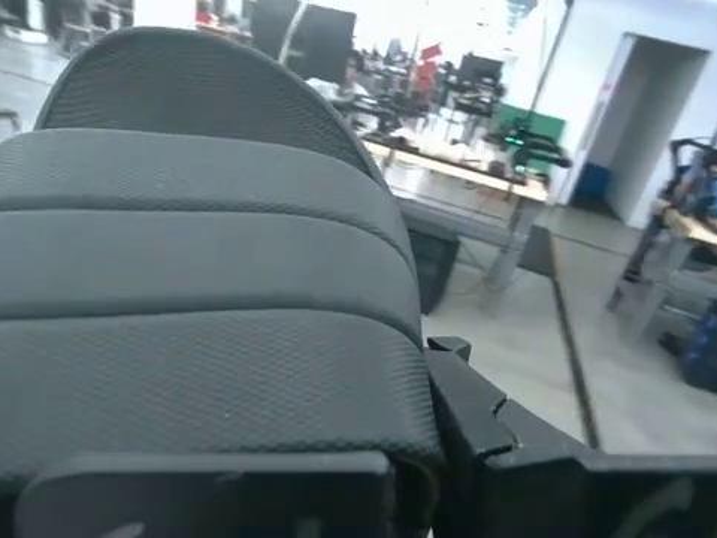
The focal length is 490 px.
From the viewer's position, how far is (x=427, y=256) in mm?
2926

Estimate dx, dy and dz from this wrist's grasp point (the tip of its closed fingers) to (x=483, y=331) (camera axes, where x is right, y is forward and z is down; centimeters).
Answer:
(73.9, 280.6, 35.3)

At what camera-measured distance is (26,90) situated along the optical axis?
12.792 feet

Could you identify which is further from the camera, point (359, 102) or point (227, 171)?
point (359, 102)

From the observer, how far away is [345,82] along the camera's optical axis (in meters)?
3.098

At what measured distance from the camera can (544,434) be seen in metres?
0.064

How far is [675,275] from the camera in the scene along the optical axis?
292.2 cm

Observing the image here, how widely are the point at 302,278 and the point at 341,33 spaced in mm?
3230

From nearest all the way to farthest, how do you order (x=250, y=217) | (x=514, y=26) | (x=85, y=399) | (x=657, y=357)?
1. (x=85, y=399)
2. (x=250, y=217)
3. (x=657, y=357)
4. (x=514, y=26)

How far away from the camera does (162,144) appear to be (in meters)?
0.093

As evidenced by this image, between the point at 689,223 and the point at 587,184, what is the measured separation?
2.421 meters

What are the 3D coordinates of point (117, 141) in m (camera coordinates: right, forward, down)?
(-0.046, 0.092, -0.024)

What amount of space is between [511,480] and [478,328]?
9.846 feet

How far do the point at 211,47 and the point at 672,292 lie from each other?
3.517 m

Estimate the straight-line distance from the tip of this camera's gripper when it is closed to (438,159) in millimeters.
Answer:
2881

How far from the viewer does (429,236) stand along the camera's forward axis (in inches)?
114.20

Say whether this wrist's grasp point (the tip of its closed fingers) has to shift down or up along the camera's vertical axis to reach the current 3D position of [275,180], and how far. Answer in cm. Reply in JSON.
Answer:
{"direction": "up", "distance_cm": 3.6}

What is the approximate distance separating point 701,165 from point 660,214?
36.7cm

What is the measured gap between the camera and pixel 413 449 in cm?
6.4

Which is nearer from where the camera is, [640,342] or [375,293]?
[375,293]

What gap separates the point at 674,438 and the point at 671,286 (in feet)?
3.317

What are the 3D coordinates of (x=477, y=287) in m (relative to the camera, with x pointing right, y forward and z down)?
(0.812, 3.320, 0.128)

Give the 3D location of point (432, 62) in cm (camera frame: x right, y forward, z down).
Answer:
(57.3, 375.1, -160.0)

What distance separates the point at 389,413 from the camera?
67 mm

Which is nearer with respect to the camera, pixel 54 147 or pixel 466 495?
pixel 466 495

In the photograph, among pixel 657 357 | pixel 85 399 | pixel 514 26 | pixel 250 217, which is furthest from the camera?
pixel 514 26

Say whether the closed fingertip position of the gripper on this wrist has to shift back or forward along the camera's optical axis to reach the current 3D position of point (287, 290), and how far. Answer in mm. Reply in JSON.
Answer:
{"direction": "back", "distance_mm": 37}
